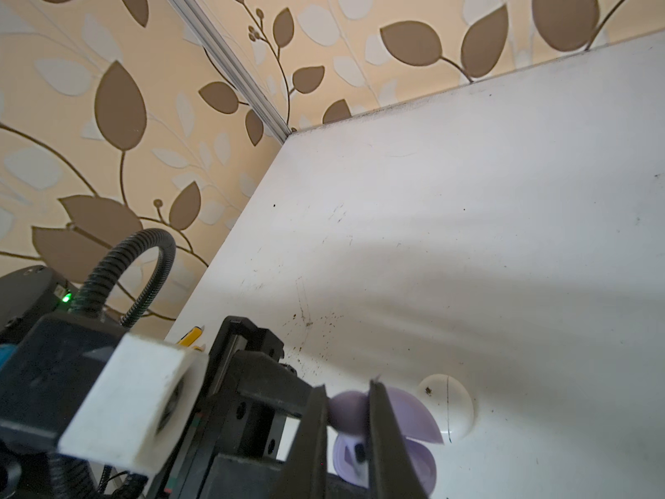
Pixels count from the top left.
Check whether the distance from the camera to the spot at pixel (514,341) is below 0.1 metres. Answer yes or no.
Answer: No
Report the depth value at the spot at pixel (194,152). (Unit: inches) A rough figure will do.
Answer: Roughly 26 inches
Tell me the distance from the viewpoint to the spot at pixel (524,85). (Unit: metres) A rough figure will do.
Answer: Roughly 0.40 metres
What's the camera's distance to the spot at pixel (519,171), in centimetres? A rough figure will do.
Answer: Roughly 33 centimetres
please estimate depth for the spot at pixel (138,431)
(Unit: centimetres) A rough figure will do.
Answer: Roughly 8 centimetres
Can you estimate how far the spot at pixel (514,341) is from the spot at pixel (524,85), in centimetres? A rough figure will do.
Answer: Roughly 36 centimetres
